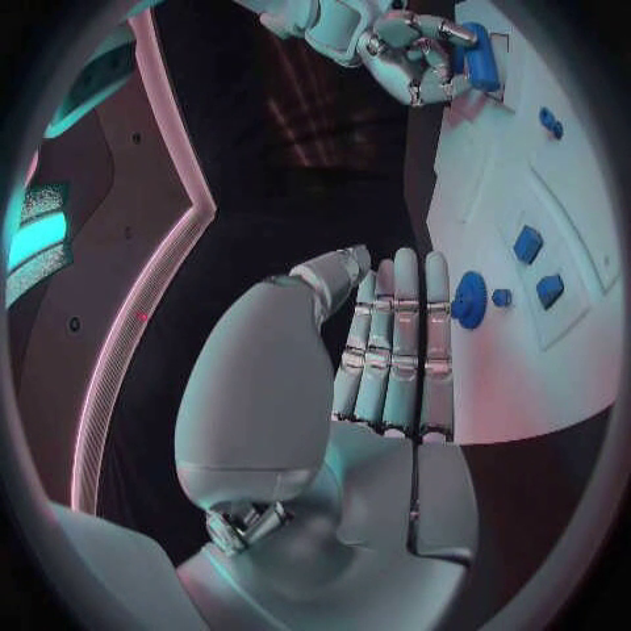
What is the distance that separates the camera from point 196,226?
1240mm

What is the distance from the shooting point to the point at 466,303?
190 mm

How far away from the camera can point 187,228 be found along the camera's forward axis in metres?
1.18
